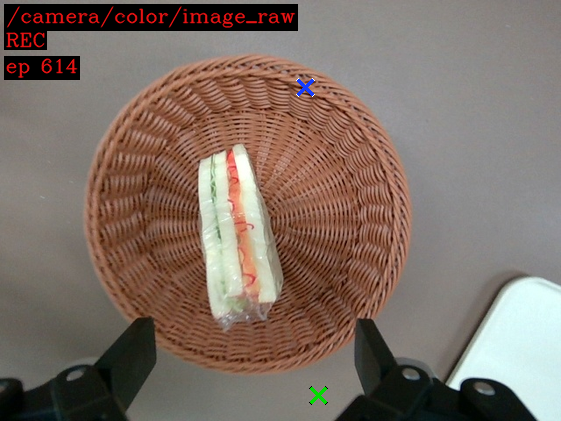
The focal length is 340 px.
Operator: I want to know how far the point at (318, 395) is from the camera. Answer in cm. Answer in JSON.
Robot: {"result_cm": 39.7}
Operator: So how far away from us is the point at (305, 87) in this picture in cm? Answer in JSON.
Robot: {"result_cm": 27.5}
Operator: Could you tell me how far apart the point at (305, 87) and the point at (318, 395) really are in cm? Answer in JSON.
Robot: {"result_cm": 34.0}
